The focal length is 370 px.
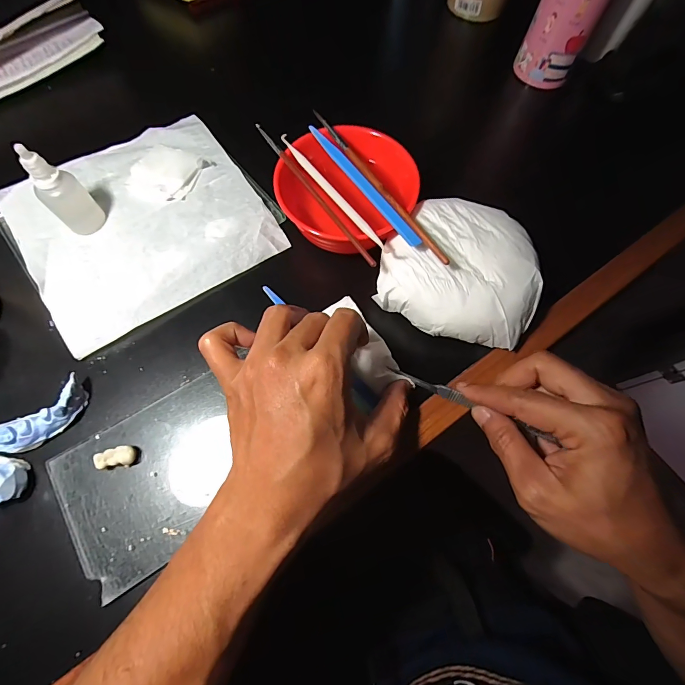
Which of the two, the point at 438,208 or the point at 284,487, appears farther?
the point at 438,208

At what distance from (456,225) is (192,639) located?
0.297 m

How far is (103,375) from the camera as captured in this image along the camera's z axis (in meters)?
0.278

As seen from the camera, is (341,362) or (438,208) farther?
(438,208)

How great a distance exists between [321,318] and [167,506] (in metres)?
0.161

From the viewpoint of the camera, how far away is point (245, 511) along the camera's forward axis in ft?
0.627

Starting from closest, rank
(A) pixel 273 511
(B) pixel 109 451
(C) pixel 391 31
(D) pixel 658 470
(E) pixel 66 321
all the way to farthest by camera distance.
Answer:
(A) pixel 273 511
(B) pixel 109 451
(E) pixel 66 321
(C) pixel 391 31
(D) pixel 658 470

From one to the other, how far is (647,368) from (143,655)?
1095 mm

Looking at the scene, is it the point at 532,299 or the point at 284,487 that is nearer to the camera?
the point at 284,487

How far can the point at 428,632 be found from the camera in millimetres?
372

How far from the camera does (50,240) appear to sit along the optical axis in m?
0.306

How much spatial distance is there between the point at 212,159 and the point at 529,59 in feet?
1.128

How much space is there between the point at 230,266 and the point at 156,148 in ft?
0.482

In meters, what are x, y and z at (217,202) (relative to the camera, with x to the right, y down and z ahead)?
(-0.110, -0.123, 0.322)

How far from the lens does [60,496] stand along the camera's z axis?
0.799 feet

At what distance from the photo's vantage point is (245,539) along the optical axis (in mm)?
186

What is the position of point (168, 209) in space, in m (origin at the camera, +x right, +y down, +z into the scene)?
(-0.151, -0.116, 0.318)

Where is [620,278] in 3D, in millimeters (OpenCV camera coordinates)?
(234, -54, 308)

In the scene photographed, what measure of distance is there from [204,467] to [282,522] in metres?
0.092

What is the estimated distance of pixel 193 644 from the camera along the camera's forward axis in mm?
171

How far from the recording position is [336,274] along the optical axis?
13.61 inches

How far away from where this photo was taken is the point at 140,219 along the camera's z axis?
31.5cm

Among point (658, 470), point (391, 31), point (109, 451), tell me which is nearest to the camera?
point (109, 451)
